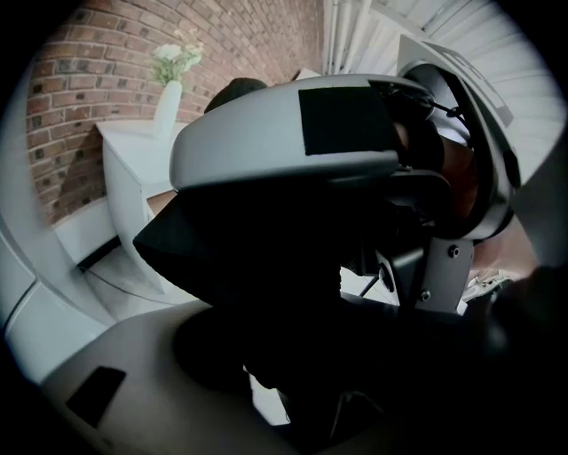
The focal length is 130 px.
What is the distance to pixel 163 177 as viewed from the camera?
0.930 ft

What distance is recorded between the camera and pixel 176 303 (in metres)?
0.57

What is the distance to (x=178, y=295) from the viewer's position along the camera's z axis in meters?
0.61
